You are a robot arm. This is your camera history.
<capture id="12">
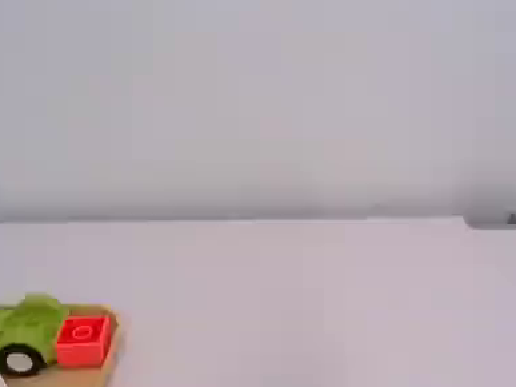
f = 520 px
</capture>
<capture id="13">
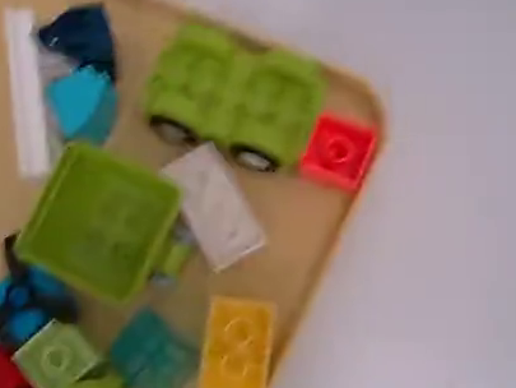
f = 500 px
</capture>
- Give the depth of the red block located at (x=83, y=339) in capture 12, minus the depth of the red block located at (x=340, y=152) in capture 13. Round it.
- 4 in.
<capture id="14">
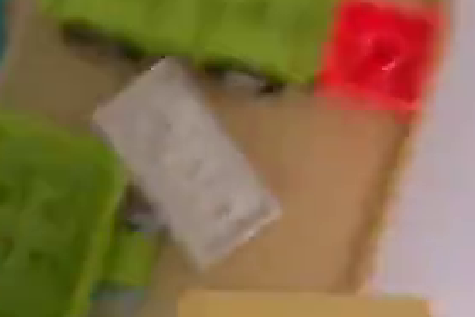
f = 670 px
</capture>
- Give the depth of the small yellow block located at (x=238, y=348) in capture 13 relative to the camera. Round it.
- 10 in.
